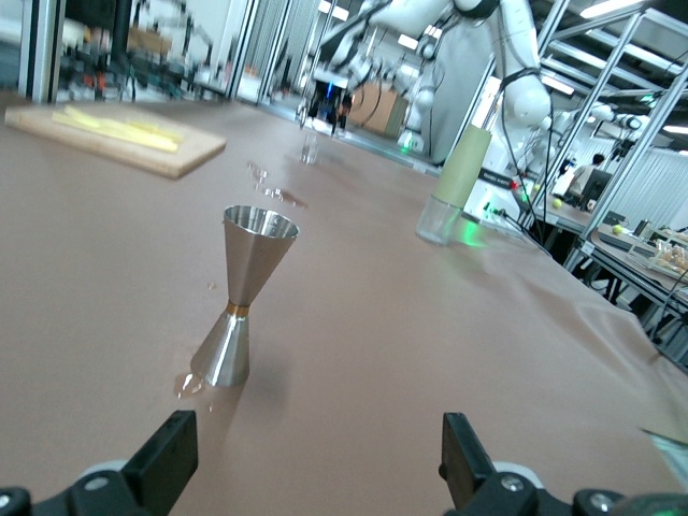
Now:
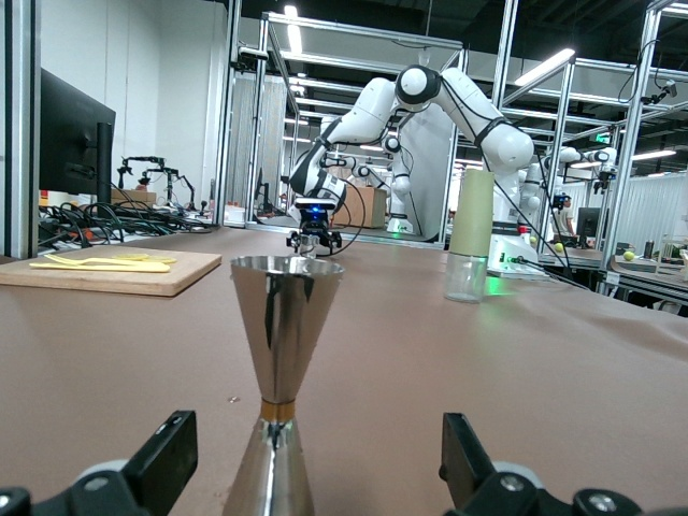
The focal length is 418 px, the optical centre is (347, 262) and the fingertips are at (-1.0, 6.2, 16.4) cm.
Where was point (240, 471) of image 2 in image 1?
[207, 338]
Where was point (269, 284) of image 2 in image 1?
[244, 236]
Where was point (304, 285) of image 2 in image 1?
[267, 243]
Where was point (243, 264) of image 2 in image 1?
[232, 219]
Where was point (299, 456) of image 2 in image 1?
[245, 339]
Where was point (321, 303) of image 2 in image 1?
[277, 254]
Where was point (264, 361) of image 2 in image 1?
[234, 278]
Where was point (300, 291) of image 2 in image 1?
[263, 246]
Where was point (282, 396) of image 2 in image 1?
[242, 301]
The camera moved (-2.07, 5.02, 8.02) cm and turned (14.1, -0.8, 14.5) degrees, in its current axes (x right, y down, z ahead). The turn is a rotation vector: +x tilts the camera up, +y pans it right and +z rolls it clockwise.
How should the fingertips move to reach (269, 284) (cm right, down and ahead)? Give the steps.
Match in image 1: (244, 236)
Lens distortion: small
Corrected for the turn = (244, 236) rotated by (-14.1, 0.8, -14.5) degrees = (258, 365)
Shift in y = 365 - 284 = 81 px
Pixels from centre = 365 - 262 = 103 px
Depth = (focal length * move down - pixels from centre * move ahead) / shift = (418 * 5.02 - 103 * 8.02) / 81 = (2098.36 - 826.06) / 81 = 1272.3 / 81 = 15.7 cm
Right of the camera = (x - centre x) * depth / focal length = (269 - 347) * 15.7 / 418 = -2.9 cm
Down from the camera = (y - centre y) * depth / focal length = (284 - 262) * 15.7 / 418 = 0.8 cm
Offset = (right, down, depth) - fingertips = (-2.9, 0.8, 15.7) - (-1.0, 6.2, 16.4) = (-1.9, -5.4, -0.7) cm
Between the fingers? no
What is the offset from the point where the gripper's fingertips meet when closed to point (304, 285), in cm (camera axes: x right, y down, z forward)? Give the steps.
Match in image 1: (267, 243)
Lens distortion: small
Corrected for the turn = (267, 243) rotated by (-14.1, 0.8, -14.5) degrees = (282, 366)
Shift in y = 366 - 285 = 81 px
Pixels from centre = 366 - 262 = 104 px
Depth = (focal length * move down - pixels from centre * move ahead) / shift = (418 * 5.02 - 104 * 8.02) / 81 = (2098.36 - 834.08) / 81 = 1264.28 / 81 = 15.6 cm
Right of the camera = (x - centre x) * depth / focal length = (304 - 347) * 15.6 / 418 = -1.6 cm
Down from the camera = (y - centre y) * depth / focal length = (285 - 262) * 15.6 / 418 = 0.9 cm
Offset = (right, down, depth) - fingertips = (-1.6, 0.9, 15.6) - (-1.0, 6.2, 16.4) = (-0.6, -5.3, -0.8) cm
Between the fingers? no
